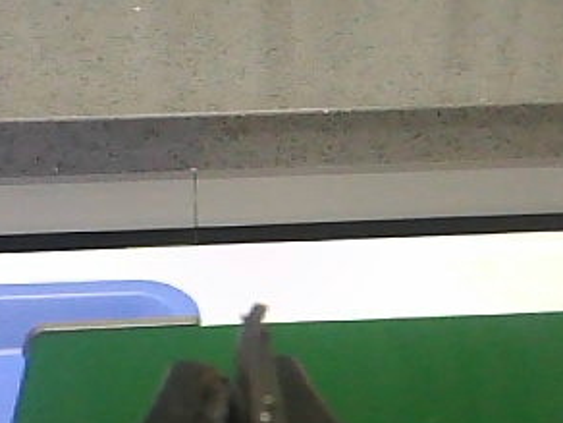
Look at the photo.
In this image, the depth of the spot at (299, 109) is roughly 57.2 centimeters.
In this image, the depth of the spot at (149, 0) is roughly 74.5 centimeters.
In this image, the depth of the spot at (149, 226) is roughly 61.4 centimeters.
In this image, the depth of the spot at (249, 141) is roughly 57.9 centimeters.
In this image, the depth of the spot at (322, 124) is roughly 57.6 centimeters.
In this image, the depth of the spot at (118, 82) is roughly 60.5 centimeters.
